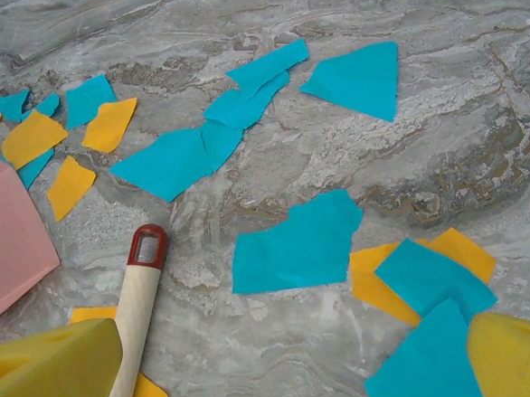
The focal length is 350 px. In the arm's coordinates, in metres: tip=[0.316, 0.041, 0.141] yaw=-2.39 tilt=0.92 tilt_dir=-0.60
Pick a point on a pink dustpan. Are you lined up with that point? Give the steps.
Pink dustpan: at (29, 257)
Where the gripper would land, going straight down: (356, 351)
Gap right in the picture: about -0.267 m
Gap up in the picture: about 0.080 m
Picture right, in the arm's axes = (cos(yaw), sin(yaw)) = (cos(-2.39), sin(-2.39)) = (-0.731, -0.683)
Picture up, in the arm's axes = (-sin(yaw), cos(yaw)) = (0.683, -0.731)
Move = gap right * picture right + gap up * picture up = -0.267 * (-0.731, -0.683) + 0.080 * (0.683, -0.731) = (0.250, 0.124) m
Target = tip + move = (0.316, 0.041) + (0.250, 0.124) = (0.566, 0.165) m
Length of the move = sqrt(0.250^2 + 0.124^2) = 0.279 m
Lined up (within 0.02 m)? 0.279 >= 0.02, so no
